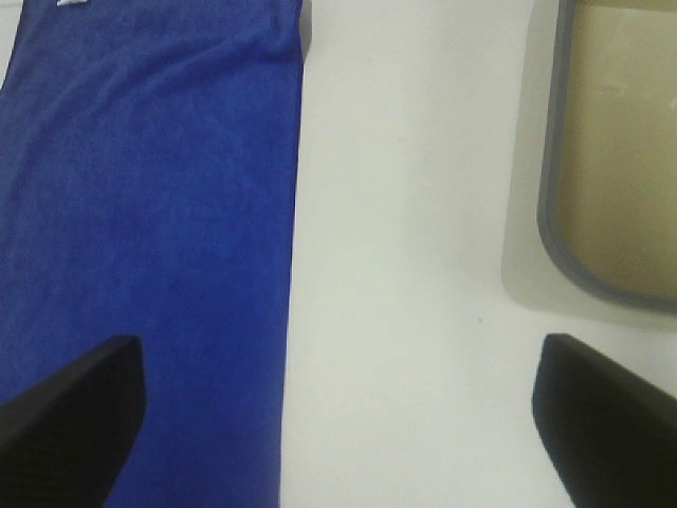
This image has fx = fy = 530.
Work out how far point 312,303 is from point 195,416. Use cm.
Answer: 14.2
Point 652,356 is how far from the camera, in cm?
Answer: 45.1
Along the viewing direction, how far away is point 312,303, in cm?
Answer: 48.8
How far does the camera sit from point 513,395, in cm?
Answer: 45.2
